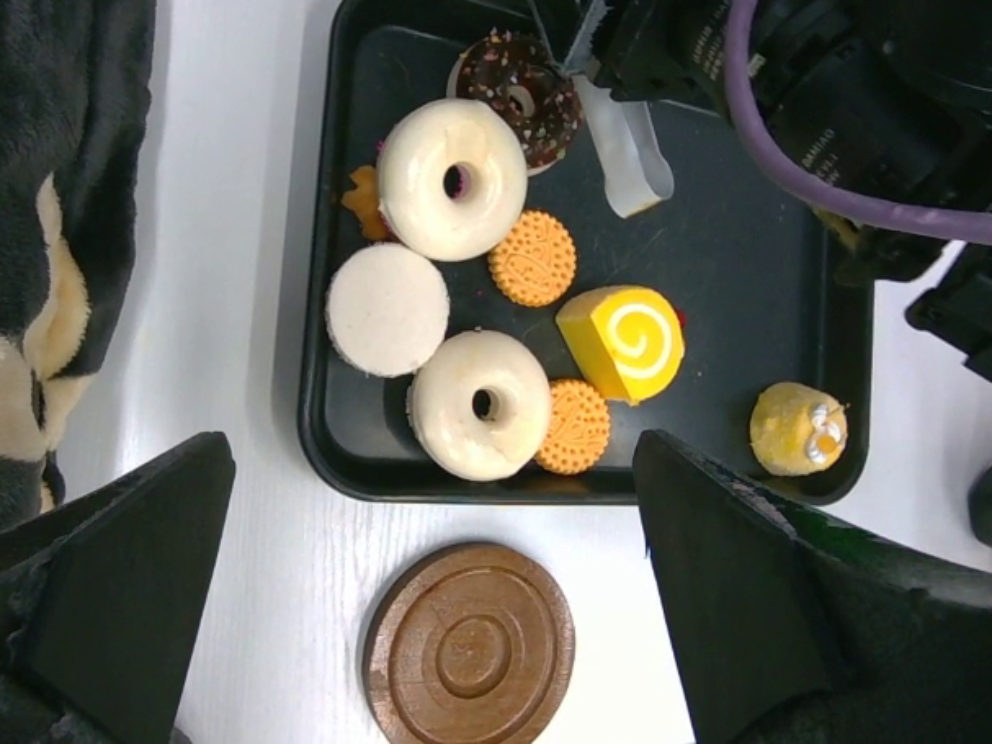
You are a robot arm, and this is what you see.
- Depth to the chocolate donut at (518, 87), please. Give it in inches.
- Roughly 13.6 inches from the viewpoint.
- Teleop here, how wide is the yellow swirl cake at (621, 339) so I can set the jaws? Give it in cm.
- I'd put it at 5.7 centimeters.
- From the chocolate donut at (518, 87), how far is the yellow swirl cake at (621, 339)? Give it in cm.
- roughly 13.3 centimeters
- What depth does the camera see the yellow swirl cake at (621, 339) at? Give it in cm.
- Depth: 34.6 centimeters.
